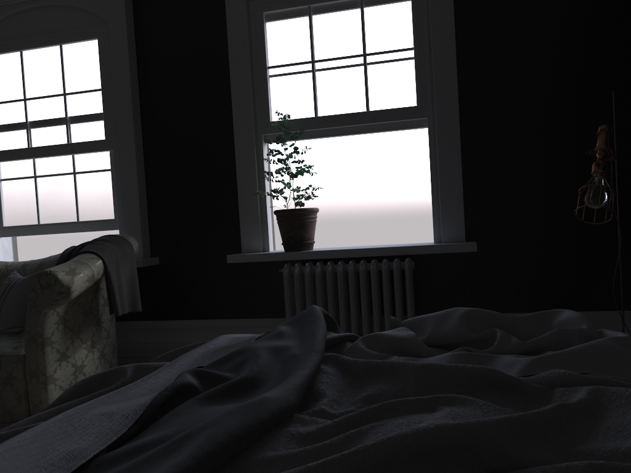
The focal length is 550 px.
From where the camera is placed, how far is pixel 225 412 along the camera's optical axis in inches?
42.7

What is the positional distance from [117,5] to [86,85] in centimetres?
76

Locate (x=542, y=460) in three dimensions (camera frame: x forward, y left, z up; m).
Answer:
(0.95, -0.39, -0.37)

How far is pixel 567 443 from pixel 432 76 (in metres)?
3.70

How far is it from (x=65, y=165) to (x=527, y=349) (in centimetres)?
476

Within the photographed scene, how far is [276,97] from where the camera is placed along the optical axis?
15.0ft

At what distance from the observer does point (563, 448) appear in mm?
1006

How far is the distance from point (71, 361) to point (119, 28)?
9.67ft

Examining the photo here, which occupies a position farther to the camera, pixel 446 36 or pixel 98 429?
pixel 446 36

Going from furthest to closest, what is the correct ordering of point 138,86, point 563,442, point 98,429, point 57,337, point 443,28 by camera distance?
point 138,86 > point 443,28 > point 57,337 > point 98,429 > point 563,442

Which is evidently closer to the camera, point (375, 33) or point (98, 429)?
point (98, 429)

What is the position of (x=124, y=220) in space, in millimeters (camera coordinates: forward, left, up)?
(4887, 1712, 244)

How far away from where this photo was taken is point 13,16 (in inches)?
200

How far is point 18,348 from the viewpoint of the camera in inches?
140

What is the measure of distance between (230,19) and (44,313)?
2.78 metres

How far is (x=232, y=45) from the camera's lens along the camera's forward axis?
458cm

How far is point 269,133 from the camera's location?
4.57m

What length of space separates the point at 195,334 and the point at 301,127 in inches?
81.1

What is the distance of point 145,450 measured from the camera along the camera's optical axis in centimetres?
103

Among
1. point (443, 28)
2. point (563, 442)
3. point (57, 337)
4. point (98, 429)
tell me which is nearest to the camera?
point (563, 442)

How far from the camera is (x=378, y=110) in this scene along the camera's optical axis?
4.36m

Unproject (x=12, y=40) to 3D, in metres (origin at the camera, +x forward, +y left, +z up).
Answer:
(5.09, 2.82, 1.92)

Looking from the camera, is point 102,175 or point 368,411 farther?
point 102,175
